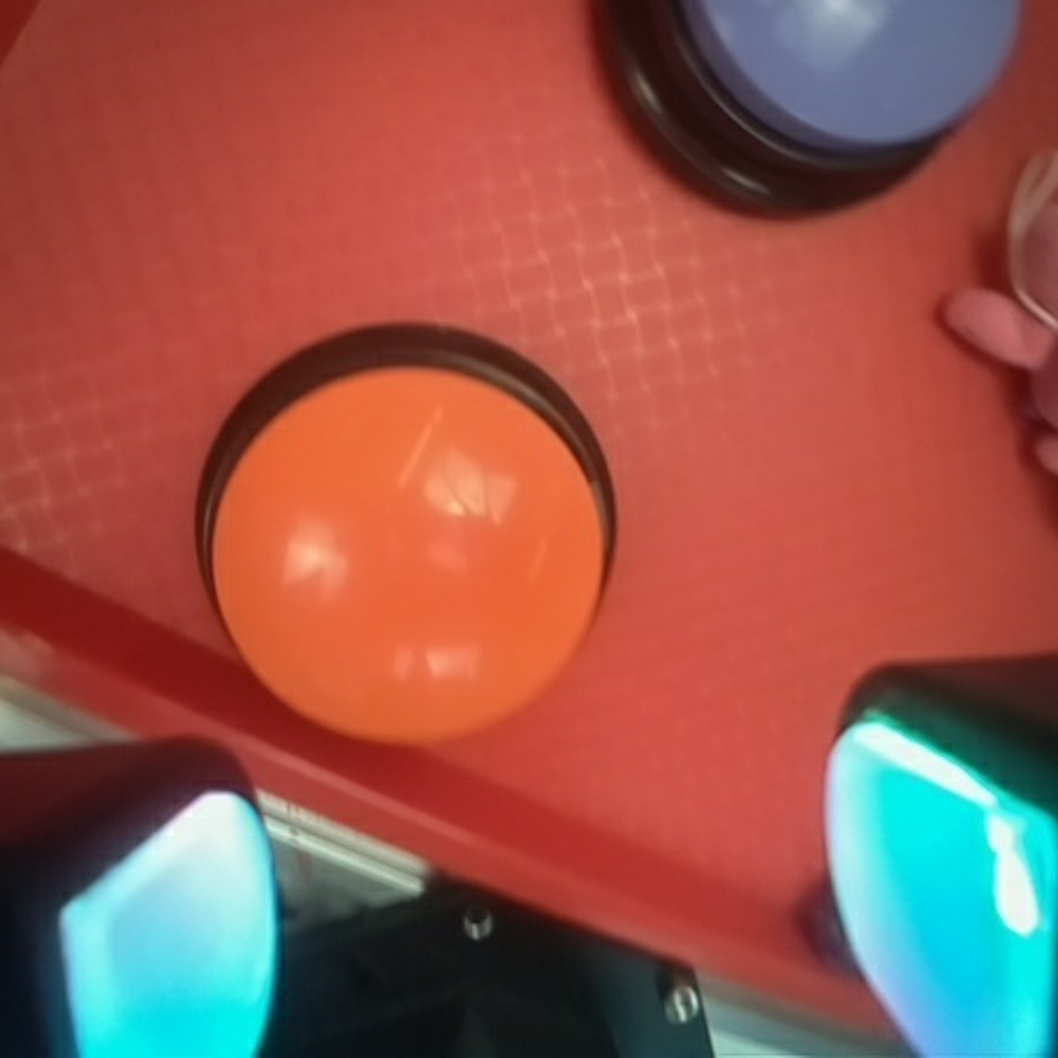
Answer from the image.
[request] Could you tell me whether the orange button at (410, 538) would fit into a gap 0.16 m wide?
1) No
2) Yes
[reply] 2) Yes
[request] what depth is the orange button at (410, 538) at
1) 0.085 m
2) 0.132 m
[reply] 2) 0.132 m
